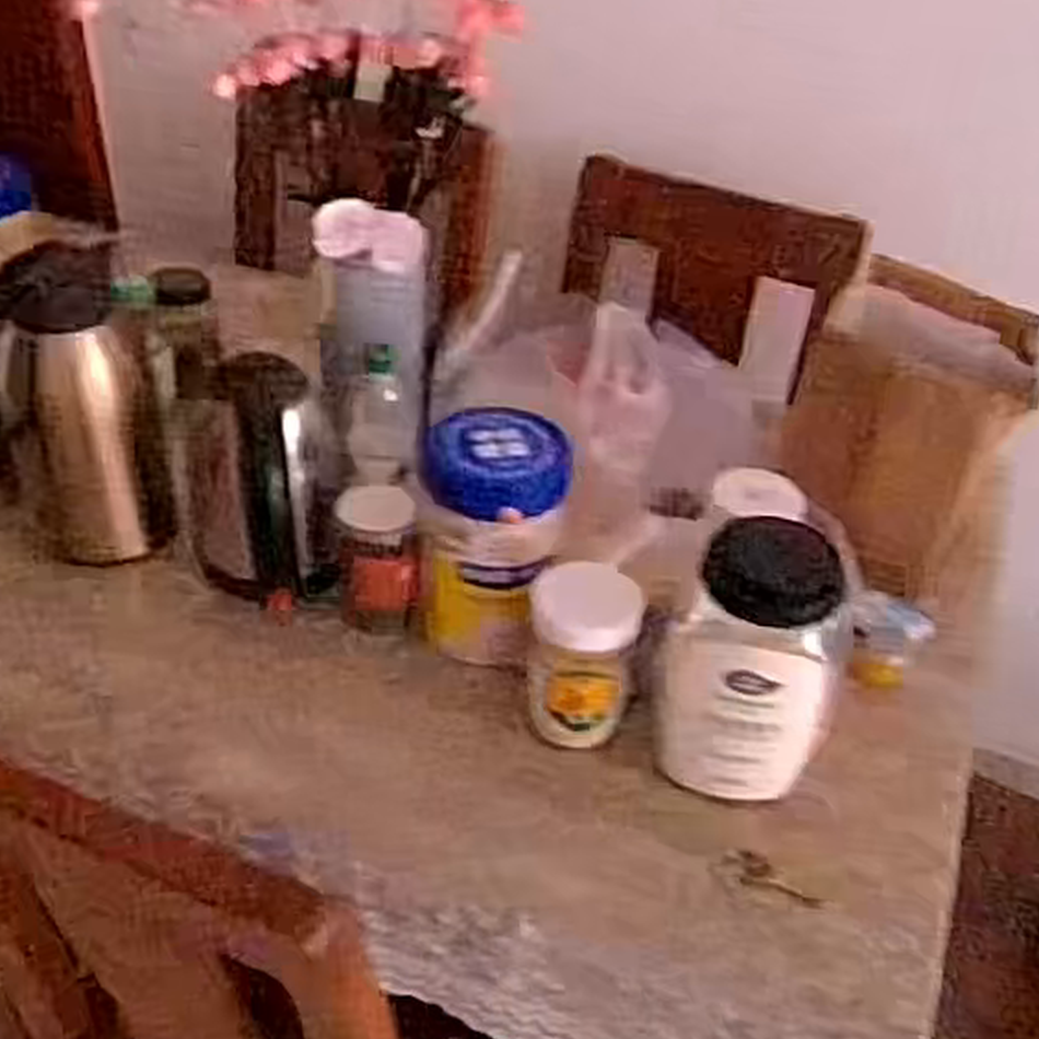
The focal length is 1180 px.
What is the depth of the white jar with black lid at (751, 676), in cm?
95.0
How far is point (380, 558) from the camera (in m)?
1.064
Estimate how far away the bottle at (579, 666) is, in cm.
99.1
